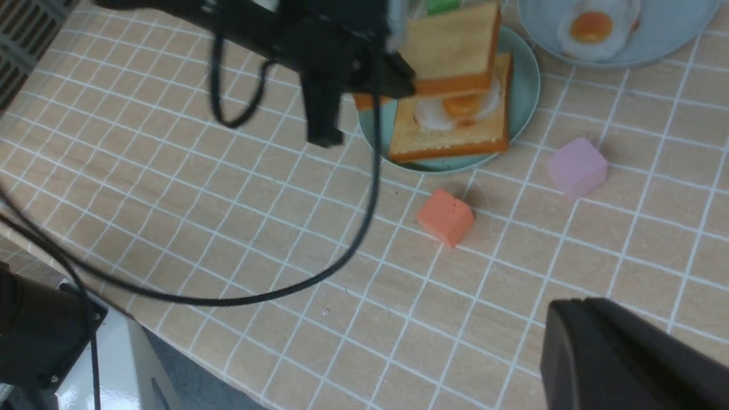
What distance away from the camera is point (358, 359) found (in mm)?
465

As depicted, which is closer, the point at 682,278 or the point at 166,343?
the point at 682,278

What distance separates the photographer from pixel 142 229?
613mm

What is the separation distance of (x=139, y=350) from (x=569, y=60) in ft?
1.751

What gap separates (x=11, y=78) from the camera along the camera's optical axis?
3.057 ft

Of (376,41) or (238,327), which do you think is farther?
(238,327)

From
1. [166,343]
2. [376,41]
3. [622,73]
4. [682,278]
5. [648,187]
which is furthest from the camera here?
[166,343]

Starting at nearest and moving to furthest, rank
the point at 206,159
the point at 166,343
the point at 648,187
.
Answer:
the point at 648,187 < the point at 166,343 < the point at 206,159

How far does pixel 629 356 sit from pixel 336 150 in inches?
19.64

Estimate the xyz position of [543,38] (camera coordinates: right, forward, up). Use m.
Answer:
(0.171, 0.530, 0.180)

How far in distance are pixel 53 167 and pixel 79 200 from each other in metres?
0.089

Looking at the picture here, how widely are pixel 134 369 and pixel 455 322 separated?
34.0 cm

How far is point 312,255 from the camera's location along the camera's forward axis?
0.524m

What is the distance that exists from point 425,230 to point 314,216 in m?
0.122

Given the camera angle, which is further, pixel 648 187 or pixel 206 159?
pixel 206 159

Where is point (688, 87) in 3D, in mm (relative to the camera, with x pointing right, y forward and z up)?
(285, 473, 115)

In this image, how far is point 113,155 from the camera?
68.4 centimetres

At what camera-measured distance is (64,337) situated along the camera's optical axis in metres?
0.532

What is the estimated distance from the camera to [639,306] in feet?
1.351

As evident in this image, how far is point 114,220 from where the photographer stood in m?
0.634

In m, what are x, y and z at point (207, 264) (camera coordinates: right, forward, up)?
(-0.182, 0.562, -0.055)

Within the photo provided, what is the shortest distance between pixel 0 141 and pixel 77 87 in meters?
0.145

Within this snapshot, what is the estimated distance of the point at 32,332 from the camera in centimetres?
50.1
